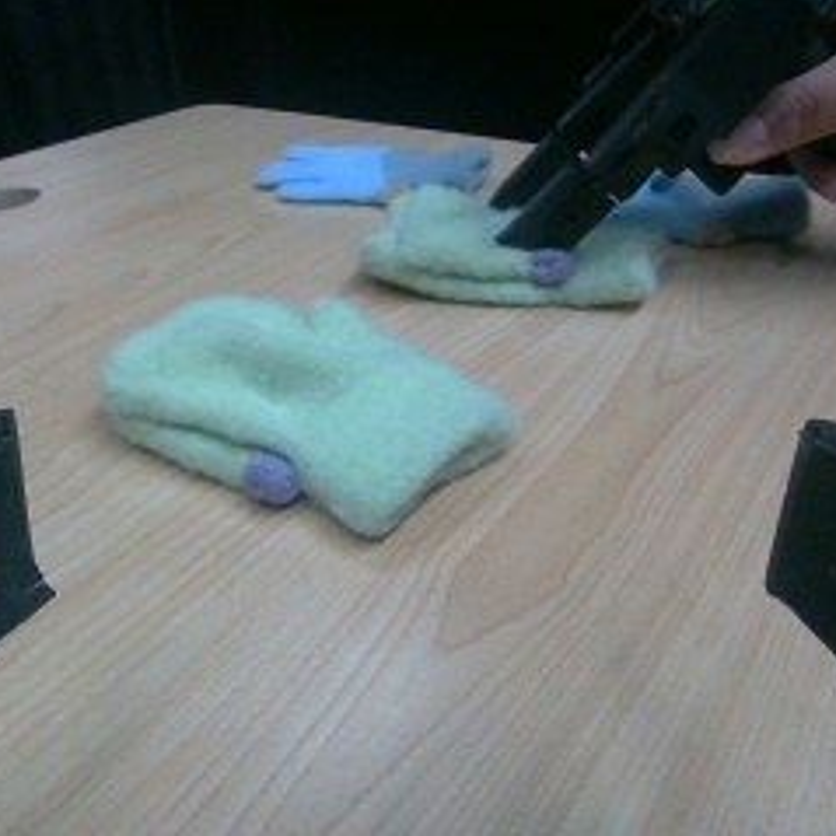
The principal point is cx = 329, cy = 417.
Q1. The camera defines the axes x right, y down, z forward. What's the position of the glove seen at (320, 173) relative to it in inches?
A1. [-0.2, -5.4, 16.9]

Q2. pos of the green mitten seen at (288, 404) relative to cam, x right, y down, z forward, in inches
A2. [-0.4, -0.1, 8.3]

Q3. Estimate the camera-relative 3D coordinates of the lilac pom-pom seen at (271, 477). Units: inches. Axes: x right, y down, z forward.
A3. [-0.6, 0.6, 7.8]

